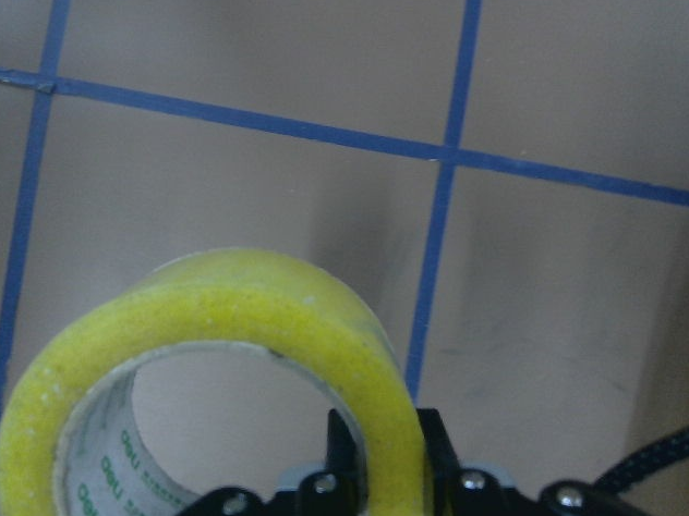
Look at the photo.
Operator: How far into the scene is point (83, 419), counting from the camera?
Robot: It's 5 in away.
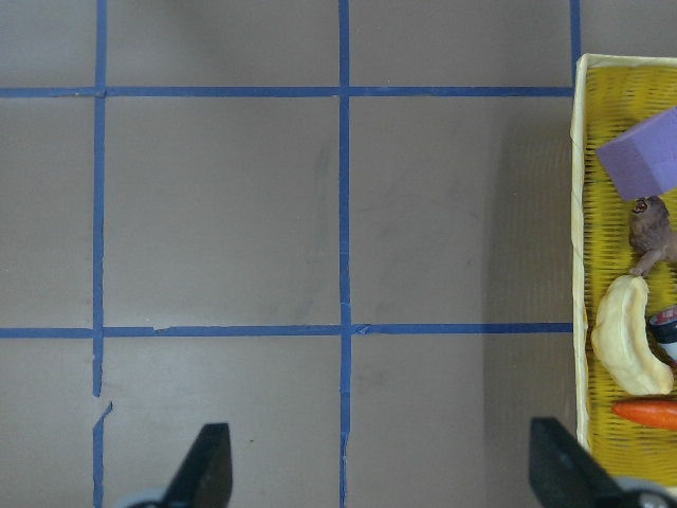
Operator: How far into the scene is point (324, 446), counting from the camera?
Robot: It's 19 in away.
